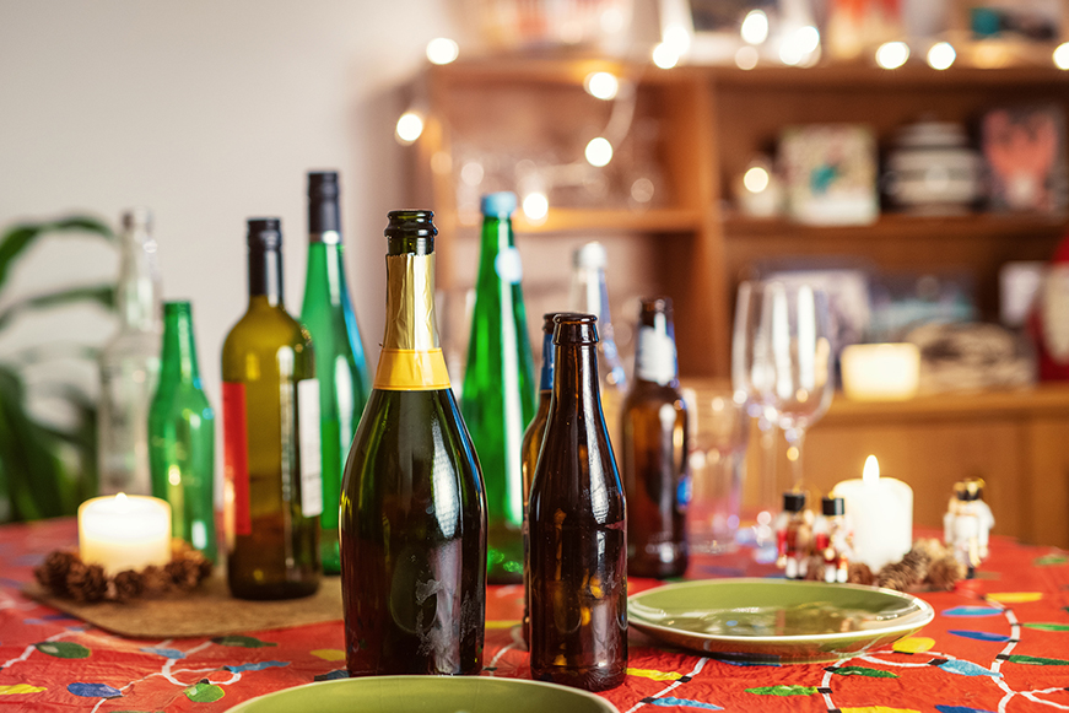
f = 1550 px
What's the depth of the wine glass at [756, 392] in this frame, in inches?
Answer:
Approximately 53.7 inches.
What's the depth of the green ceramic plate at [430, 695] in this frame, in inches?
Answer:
Approximately 35.8 inches.
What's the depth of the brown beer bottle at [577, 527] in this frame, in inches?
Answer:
Approximately 37.7 inches.
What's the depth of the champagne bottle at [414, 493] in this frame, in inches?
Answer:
Approximately 38.3 inches.
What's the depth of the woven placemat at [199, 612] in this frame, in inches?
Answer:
Approximately 46.3 inches.
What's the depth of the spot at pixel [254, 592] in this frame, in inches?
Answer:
Approximately 47.7 inches.
